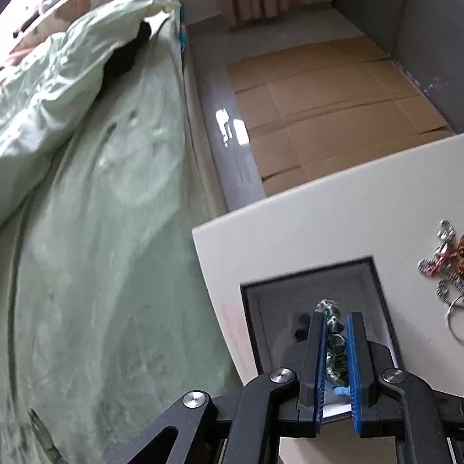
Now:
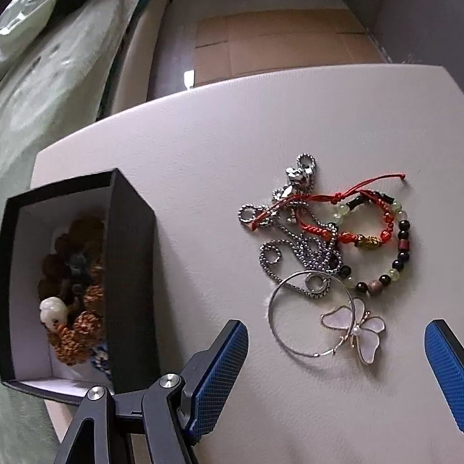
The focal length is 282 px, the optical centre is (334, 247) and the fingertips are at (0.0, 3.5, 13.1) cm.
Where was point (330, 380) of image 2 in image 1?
out of view
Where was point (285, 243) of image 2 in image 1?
[448, 280]
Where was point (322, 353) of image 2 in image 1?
out of view
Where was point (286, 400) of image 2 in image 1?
out of view
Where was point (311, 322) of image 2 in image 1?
out of view
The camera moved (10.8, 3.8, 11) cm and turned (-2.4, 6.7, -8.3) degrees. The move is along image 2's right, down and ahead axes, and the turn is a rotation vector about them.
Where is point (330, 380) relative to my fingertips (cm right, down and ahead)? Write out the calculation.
Match in image 1: out of view, so can't triangulate
Depth ~ 15.3 cm
Right of the camera ~ -0.2 cm
Down from the camera ~ 7.8 cm
From the fingertips = (right, down, depth) - fingertips = (-0.2, 7.8, 15.3) - (0.0, 3.5, 13.1) = (-0.2, 4.3, 2.2) cm
Is that point where the fingertips would close? no
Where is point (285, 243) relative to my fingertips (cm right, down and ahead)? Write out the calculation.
Match in image 1: (448, 280)
Lens distortion: too large to triangulate
Depth ~ 17.1 cm
Right of the camera = (x - centre x) * depth / focal length = (285 - 334) * 17.1 / 282 = -3.0 cm
Down from the camera = (y - centre y) * depth / focal length = (243 - 247) * 17.1 / 282 = -0.2 cm
From the fingertips = (right, down, depth) - fingertips = (-3.0, -0.2, 17.1) - (0.0, 3.5, 13.1) = (-3.0, -3.7, 4.0) cm
Is that point where the fingertips would close? no
